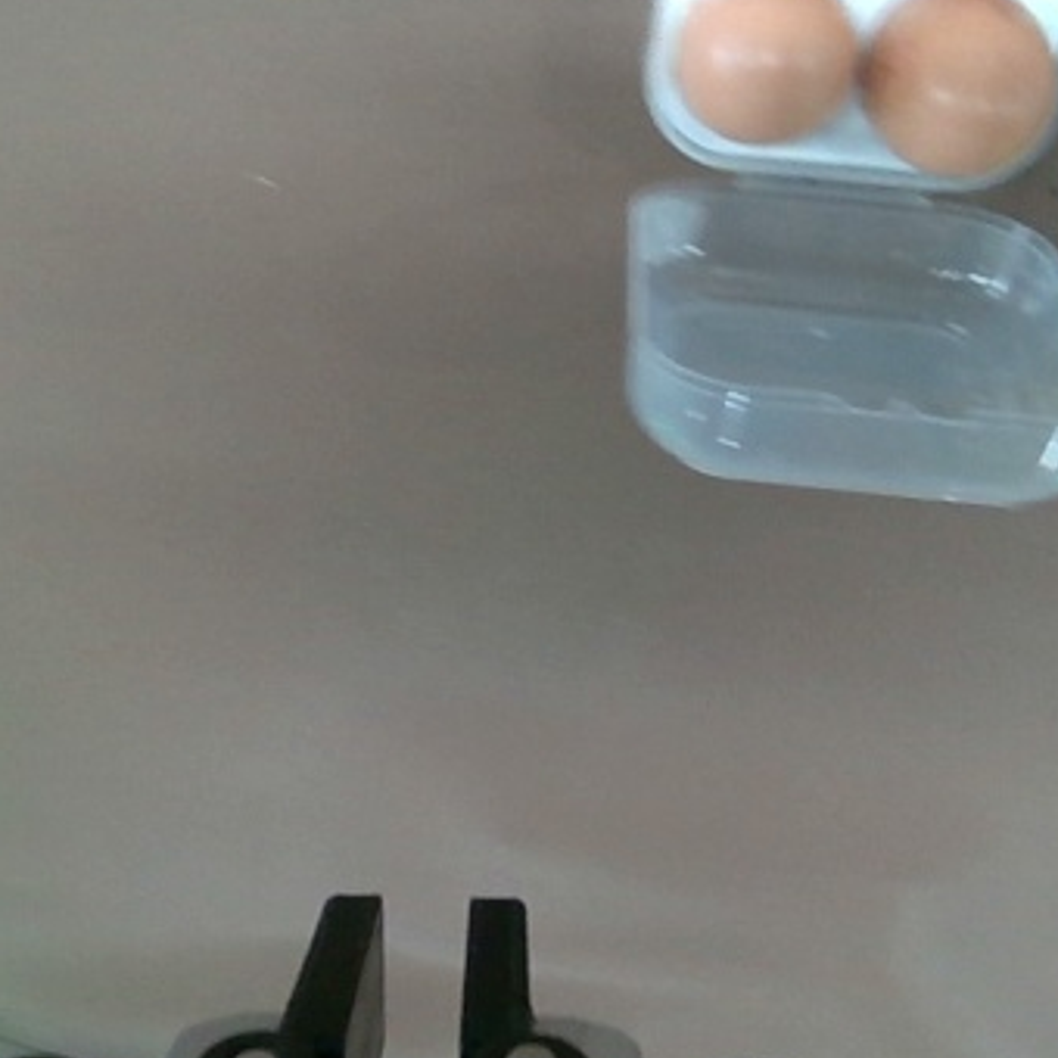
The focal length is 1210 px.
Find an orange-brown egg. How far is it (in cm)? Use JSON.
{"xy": [963, 79], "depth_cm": 27.4}
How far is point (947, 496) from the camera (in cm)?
24.2
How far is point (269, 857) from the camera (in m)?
0.520
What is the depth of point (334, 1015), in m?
0.133
